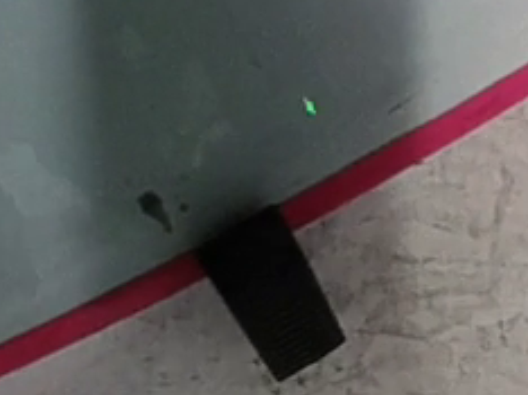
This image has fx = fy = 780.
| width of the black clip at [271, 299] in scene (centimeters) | 1.6 |
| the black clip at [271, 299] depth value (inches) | 5.1 |
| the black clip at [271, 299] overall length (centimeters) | 2.9 |
